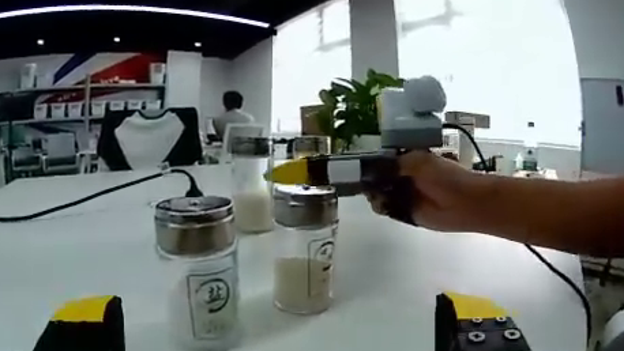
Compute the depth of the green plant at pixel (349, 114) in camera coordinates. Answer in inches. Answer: 38.5 in
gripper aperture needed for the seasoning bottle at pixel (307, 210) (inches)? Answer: 1.5 in
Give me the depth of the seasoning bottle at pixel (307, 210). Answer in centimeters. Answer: 18.1 cm
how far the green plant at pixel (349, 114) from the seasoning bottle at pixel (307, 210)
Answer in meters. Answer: 0.859 m
